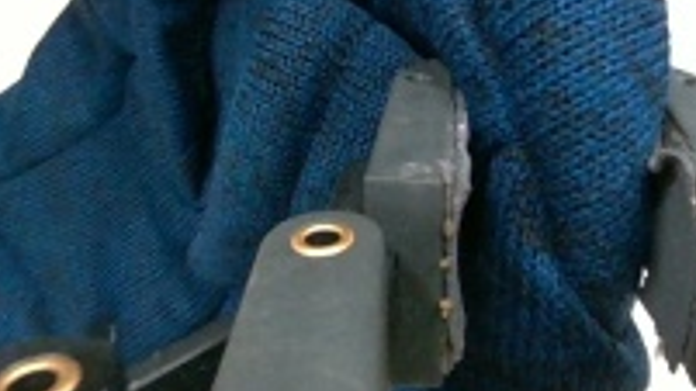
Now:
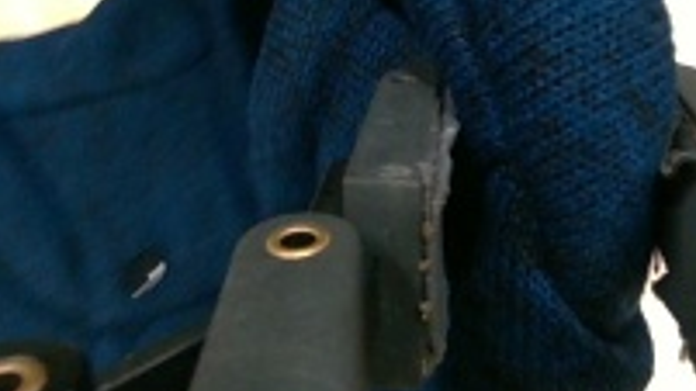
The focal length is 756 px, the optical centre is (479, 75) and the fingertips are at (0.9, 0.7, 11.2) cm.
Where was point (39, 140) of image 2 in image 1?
[1, 207]
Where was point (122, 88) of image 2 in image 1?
[62, 146]
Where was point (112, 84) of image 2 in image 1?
[54, 143]
